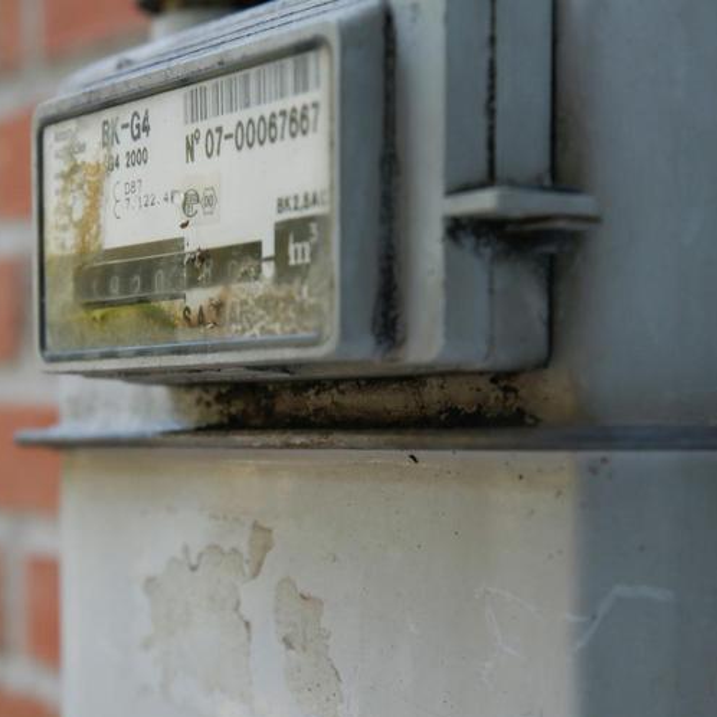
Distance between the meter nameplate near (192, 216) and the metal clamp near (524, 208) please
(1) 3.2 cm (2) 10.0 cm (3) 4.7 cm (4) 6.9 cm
2
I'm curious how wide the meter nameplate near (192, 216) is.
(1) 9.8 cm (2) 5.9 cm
1
